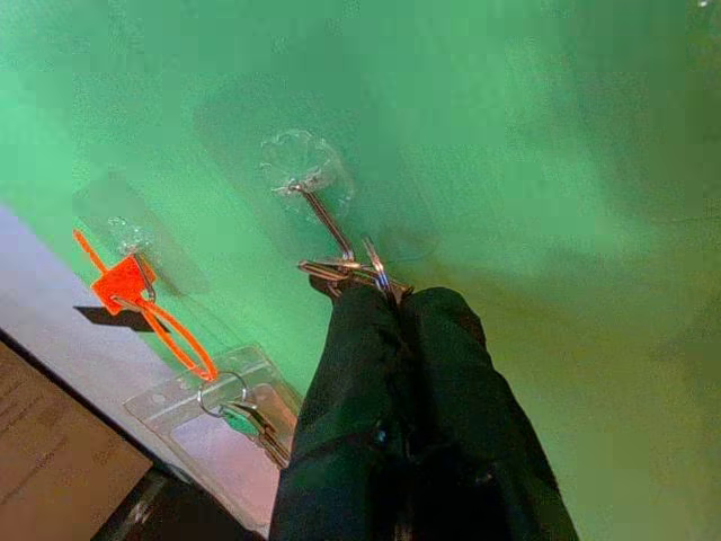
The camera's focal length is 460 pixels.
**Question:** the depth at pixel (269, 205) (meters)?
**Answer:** 0.121

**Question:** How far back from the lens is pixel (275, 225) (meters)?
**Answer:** 0.126

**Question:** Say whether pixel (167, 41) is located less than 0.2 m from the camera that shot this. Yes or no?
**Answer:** yes

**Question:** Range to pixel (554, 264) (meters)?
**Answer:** 0.091

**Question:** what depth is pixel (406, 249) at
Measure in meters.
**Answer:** 0.108

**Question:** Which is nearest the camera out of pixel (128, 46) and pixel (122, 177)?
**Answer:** pixel (128, 46)

